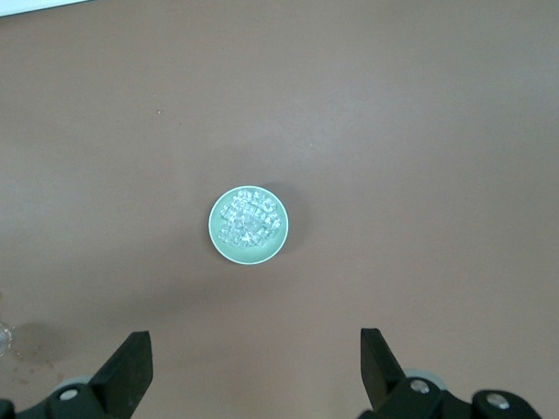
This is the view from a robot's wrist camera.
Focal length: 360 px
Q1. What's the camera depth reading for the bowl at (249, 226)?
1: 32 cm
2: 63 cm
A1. 2

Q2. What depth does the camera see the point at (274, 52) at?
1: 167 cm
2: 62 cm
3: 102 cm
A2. 2

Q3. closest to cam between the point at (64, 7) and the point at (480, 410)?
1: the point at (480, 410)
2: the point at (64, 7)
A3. 1

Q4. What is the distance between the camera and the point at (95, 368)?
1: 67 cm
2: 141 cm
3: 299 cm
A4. 1

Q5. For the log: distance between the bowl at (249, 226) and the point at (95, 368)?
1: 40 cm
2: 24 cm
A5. 1

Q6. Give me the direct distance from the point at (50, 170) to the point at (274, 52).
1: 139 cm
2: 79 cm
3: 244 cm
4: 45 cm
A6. 4

